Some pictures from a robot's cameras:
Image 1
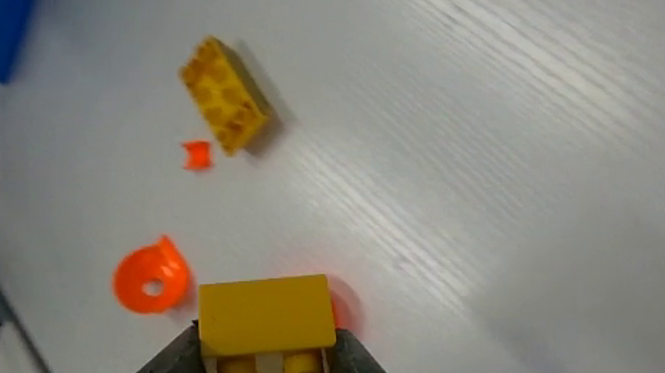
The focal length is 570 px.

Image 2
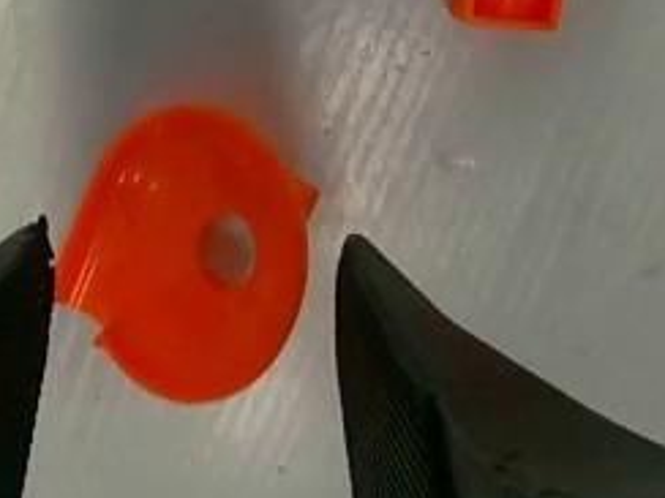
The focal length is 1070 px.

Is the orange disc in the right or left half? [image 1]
left
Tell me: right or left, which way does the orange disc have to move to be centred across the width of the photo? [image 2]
right
